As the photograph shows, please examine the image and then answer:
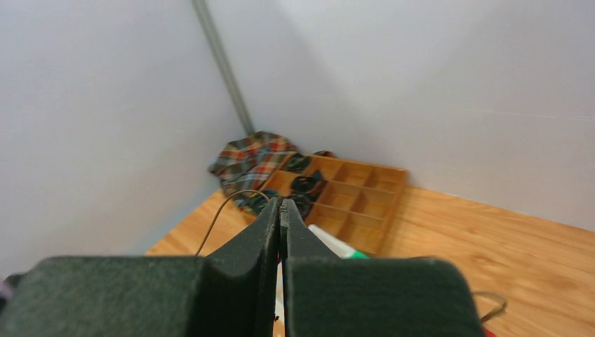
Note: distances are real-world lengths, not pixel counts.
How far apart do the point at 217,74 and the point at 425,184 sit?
687mm

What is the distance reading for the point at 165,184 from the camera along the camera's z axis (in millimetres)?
891

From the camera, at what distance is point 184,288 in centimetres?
3.2

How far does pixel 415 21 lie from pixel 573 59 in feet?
0.785

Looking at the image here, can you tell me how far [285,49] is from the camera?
76.8 centimetres

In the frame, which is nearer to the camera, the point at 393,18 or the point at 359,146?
the point at 393,18

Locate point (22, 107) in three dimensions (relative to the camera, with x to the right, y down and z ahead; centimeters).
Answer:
(-56.2, -12.2, 61.8)

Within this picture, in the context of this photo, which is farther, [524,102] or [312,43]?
[312,43]

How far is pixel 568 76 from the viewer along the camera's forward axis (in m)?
0.454

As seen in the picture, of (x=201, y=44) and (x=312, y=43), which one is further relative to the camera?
(x=201, y=44)

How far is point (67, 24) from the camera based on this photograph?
0.642m

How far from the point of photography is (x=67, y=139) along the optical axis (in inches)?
27.04

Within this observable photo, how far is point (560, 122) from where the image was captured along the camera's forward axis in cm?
49.5

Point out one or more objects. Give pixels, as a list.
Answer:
- brown wire [240, 192]

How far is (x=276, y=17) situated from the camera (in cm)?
72.6

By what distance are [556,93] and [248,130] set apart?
83.6 cm

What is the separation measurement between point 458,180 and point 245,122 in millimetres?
687

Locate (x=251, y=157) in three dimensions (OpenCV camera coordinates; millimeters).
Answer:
(-139, -30, 972)
